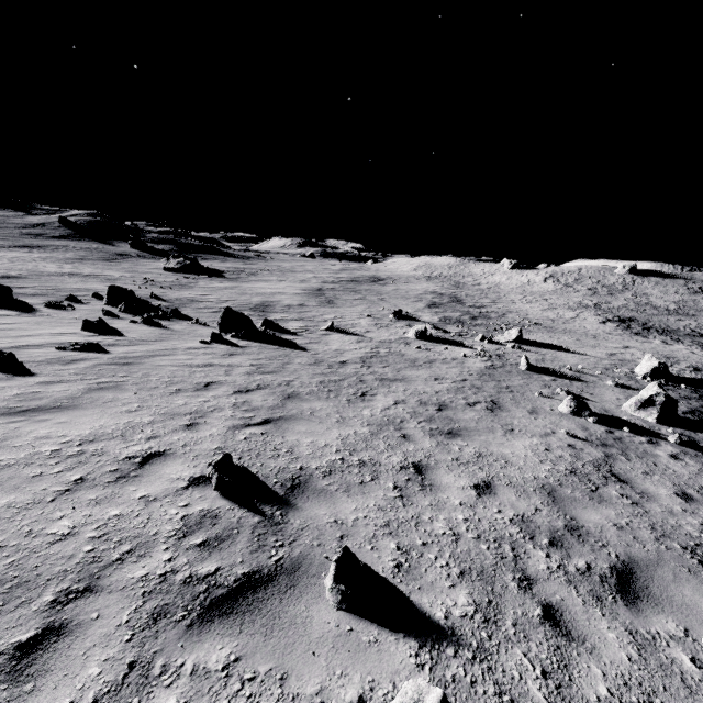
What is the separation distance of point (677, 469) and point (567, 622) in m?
6.86

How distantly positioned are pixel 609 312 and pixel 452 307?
2166 centimetres

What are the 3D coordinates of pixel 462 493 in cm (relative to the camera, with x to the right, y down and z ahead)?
(168, 214, 529)

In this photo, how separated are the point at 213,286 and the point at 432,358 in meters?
30.1

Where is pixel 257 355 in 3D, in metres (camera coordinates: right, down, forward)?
(-3.59, 0.15, 13.42)

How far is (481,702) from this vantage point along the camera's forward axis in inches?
95.7

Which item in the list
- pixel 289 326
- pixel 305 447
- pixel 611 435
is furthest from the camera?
pixel 289 326

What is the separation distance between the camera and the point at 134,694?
7.14 feet

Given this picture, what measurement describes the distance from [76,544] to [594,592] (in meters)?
5.18

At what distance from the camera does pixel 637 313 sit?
44375mm

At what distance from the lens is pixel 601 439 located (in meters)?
8.98

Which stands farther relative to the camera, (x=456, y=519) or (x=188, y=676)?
(x=456, y=519)

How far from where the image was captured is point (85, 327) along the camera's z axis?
48.7 ft

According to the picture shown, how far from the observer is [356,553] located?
372cm

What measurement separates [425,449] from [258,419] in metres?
3.37

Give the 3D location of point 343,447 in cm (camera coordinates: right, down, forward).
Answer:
(-15, 172, 629)

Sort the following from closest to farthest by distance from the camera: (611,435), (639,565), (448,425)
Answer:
1. (639,565)
2. (448,425)
3. (611,435)

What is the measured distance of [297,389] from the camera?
9.52 meters

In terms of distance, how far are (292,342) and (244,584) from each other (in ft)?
46.9

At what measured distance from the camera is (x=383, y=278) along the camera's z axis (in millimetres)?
72312

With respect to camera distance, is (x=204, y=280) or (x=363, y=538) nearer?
(x=363, y=538)

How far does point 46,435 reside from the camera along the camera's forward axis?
5.38 meters
